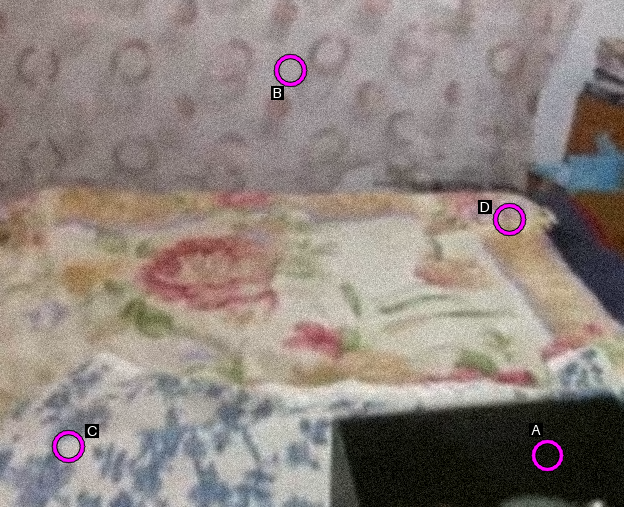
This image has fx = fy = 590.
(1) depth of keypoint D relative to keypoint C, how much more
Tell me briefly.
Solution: Something like 1.05 m.
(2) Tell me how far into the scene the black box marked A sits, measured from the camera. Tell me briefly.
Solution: It's 0.23 m away.
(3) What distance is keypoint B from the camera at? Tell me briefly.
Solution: 1.95 m from the camera.
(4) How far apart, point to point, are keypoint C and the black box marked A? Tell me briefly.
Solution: My estimate is 0.23 m.
